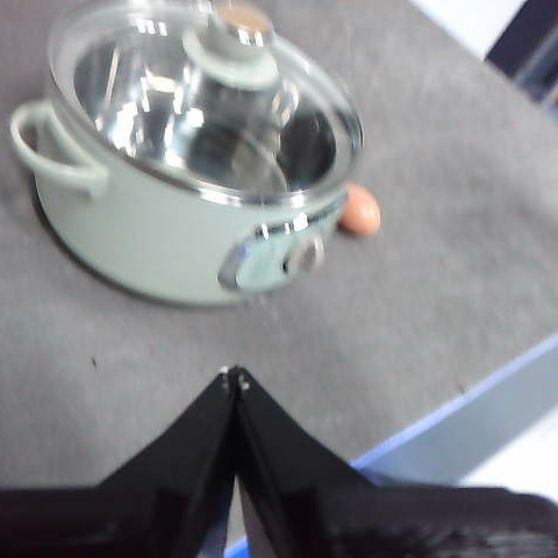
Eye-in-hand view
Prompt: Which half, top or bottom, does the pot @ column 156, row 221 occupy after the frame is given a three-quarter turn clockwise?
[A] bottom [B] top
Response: [A] bottom

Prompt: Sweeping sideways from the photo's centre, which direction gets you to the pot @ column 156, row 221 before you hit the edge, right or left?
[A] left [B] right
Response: [A] left

